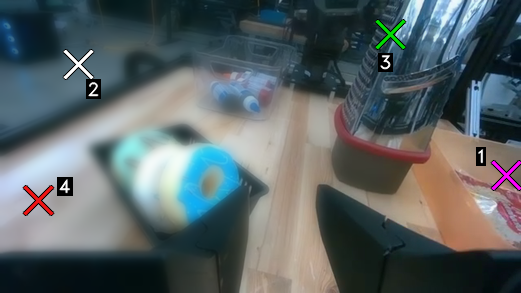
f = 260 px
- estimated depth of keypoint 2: 306 centimeters
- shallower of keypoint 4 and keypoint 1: keypoint 4
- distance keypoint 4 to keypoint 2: 355 centimeters
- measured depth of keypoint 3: 28 centimeters
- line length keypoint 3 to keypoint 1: 34 centimeters
